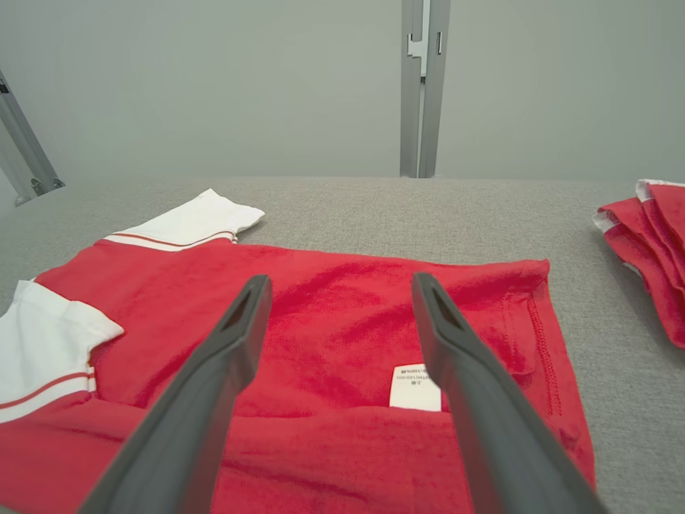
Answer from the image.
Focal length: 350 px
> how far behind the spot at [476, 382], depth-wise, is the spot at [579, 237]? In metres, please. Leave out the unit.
0.247
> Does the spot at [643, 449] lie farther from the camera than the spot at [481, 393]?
yes
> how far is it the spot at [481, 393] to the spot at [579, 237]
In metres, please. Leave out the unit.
0.313
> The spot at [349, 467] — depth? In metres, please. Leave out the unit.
0.170
